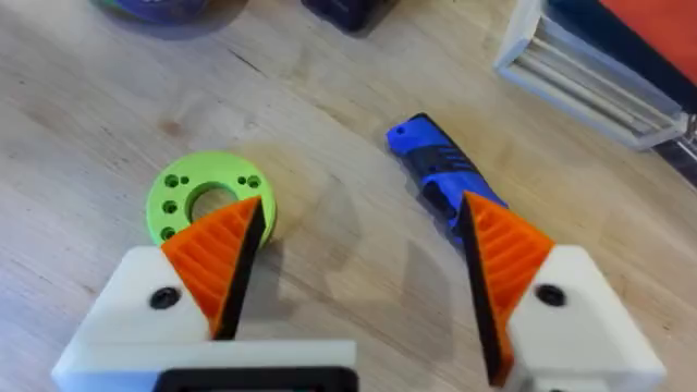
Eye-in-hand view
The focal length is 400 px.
Q: How far does the camera sit from the screwdriver at (445, 179)? Answer in cm. Just the number.
A: 32.1
Q: Give me the depth of the point at (20, 21). Answer in cm. Just the number.
A: 31.0
Q: Straight-line distance, the screwdriver at (445, 179) to the point at (52, 58)? Answer in cm. Just the number.
A: 32.2
